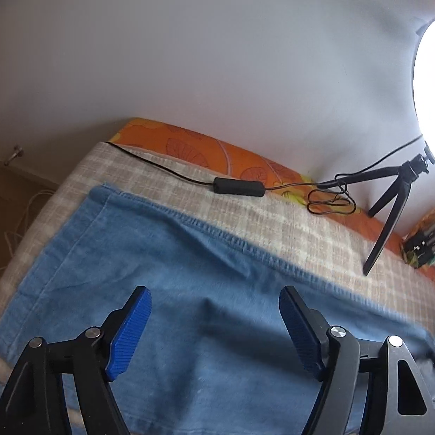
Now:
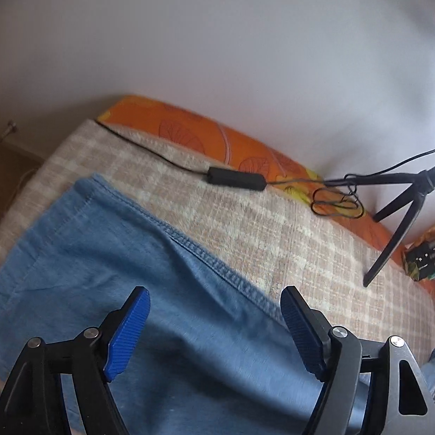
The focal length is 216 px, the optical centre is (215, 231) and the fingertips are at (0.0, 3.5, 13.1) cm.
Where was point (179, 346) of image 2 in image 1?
[202, 327]
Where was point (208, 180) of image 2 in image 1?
[214, 190]
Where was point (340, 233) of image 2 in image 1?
[336, 228]
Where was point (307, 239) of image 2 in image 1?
[306, 235]
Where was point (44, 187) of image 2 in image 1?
[68, 201]
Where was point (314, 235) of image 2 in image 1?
[312, 231]
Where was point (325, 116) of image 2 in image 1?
[312, 125]
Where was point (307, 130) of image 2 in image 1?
[297, 139]
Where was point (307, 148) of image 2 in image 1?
[300, 155]
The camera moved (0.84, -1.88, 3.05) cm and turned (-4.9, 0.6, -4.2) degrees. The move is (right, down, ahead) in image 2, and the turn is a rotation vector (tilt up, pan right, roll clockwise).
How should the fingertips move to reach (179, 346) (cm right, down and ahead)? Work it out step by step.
Same point in image 1: (202, 327)
Lens distortion: too large to triangulate
Depth by eye ≈ 14.2 cm
Right of the camera ≈ -2.7 cm
Down from the camera ≈ 8.6 cm
From the fingertips = (right, down, depth) − fingertips = (-2.7, 8.6, 14.2) − (0.0, 3.5, 13.1) = (-2.7, 5.1, 1.1) cm
If I closed now, would that point be between the fingertips? no
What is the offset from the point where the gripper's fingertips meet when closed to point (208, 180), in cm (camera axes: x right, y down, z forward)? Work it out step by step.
Same point in image 1: (214, 190)
Lens distortion: too large to triangulate
Depth by eye ≈ 23.2 cm
Right of the camera = (x − centre x) × depth / focal length = (208 − 215) × 23.2 / 216 = -0.8 cm
Down from the camera = (y − centre y) × depth / focal length = (180 − 231) × 23.2 / 216 = -5.5 cm
From the fingertips = (right, down, depth) − fingertips = (-0.8, -5.5, 23.2) − (0.0, 3.5, 13.1) = (-0.8, -9.0, 10.1) cm
If I closed now, would that point be between the fingertips? no
